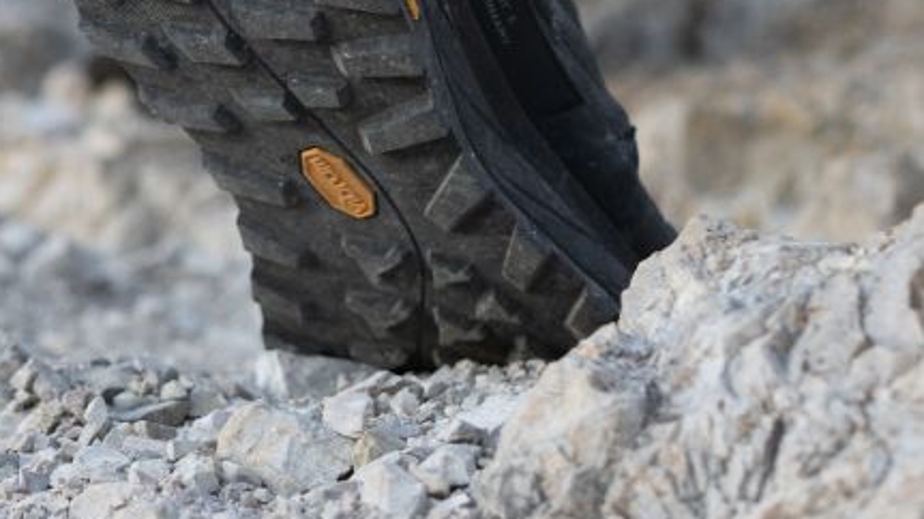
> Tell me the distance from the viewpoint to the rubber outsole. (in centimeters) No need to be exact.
86
